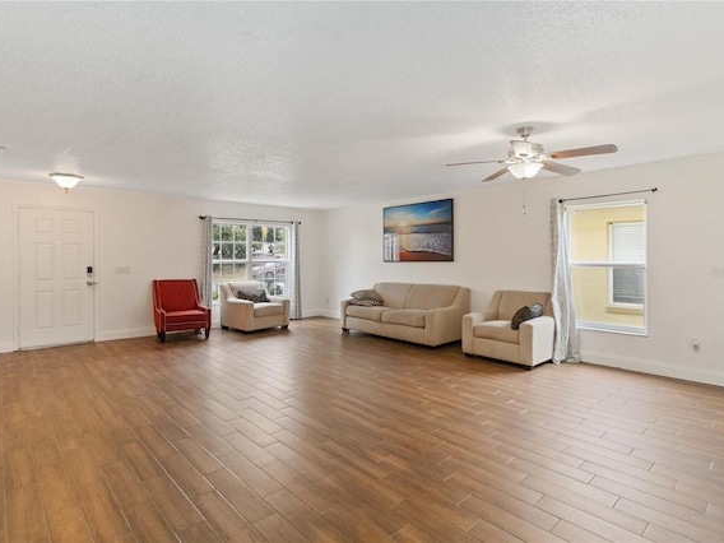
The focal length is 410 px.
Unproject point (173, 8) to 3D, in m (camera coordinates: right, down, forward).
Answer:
(-0.80, -1.12, 1.74)

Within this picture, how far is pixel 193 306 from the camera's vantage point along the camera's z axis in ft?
23.0

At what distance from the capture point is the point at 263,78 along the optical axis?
8.00 ft

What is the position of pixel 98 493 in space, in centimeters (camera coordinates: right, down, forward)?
(-146, 123, 224)

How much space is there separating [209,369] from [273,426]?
1973 mm

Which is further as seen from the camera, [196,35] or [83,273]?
[83,273]

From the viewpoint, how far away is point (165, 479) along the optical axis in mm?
2398

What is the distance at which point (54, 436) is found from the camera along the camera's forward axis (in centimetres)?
296

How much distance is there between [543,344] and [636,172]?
2260 mm

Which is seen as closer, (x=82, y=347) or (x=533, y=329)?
(x=533, y=329)

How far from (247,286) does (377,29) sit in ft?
21.0

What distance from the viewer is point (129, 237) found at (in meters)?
6.61

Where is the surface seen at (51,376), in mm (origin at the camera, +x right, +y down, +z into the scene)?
(-3430, 1161, 4448)

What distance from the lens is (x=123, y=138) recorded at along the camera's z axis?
360 cm

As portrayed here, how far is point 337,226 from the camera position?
8.94 meters

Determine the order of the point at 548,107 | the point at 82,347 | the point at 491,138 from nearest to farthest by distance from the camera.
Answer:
the point at 548,107 → the point at 491,138 → the point at 82,347

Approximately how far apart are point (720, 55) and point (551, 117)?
1.03 meters

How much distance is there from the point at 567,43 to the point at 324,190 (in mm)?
4579

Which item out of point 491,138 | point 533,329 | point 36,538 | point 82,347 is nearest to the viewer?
point 36,538

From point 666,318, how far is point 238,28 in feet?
16.8

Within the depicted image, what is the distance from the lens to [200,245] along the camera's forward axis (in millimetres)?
7429

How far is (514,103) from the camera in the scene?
2881mm

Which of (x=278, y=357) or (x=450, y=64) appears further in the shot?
(x=278, y=357)
